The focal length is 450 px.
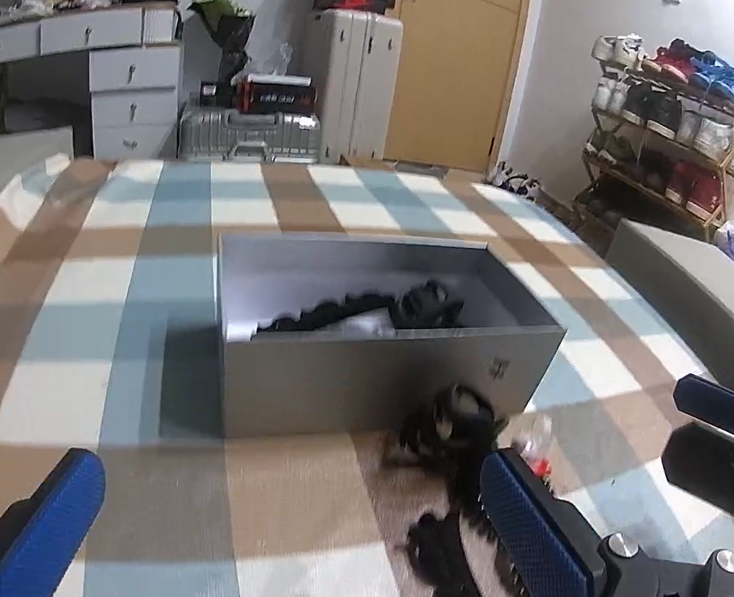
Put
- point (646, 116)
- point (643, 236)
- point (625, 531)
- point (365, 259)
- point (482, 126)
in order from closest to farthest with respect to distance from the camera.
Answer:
point (625, 531) → point (365, 259) → point (643, 236) → point (646, 116) → point (482, 126)

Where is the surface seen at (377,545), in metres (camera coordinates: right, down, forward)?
(0.008, 0.105, 0.171)

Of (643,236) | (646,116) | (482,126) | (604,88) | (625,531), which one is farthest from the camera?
(482,126)

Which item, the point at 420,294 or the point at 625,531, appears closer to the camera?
the point at 625,531

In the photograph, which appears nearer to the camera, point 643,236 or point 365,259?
point 365,259

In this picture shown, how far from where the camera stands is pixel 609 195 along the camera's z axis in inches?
64.20

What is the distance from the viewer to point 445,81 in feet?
7.12

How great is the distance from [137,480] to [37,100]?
6.551ft

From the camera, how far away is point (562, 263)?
487 mm

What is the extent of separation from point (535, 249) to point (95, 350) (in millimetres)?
462

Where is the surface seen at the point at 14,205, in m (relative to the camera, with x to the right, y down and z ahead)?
(-0.337, -0.100, 0.327)

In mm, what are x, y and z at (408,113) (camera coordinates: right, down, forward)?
(248, -977, 2221)

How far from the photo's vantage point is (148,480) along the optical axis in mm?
170

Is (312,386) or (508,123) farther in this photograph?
(508,123)

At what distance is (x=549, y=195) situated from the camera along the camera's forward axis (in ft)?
7.08

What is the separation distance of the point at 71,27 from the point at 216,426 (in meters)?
1.65

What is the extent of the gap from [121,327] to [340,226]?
0.803 feet

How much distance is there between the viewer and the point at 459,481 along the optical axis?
201 mm

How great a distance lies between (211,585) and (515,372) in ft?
0.60

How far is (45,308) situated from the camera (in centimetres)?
24.8

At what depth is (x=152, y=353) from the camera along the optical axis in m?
0.24

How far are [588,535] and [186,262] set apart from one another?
32.7 cm

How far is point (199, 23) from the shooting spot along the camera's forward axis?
1.57 meters
